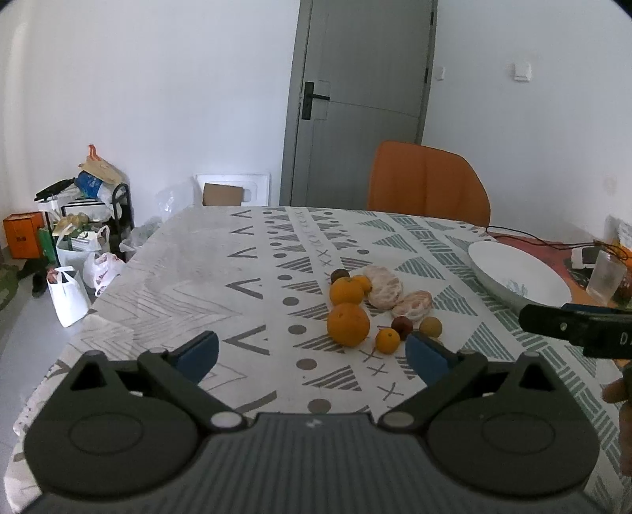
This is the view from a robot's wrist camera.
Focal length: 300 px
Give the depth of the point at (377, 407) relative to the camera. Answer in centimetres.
I'd estimate 21.5 cm.
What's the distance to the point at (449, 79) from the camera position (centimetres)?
About 134.8 cm.
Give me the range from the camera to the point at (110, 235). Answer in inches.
Somewhere near 57.4 in.
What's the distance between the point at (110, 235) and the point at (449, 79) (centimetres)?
Looks like 222.9 cm.
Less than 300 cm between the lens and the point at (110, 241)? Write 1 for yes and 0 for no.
1
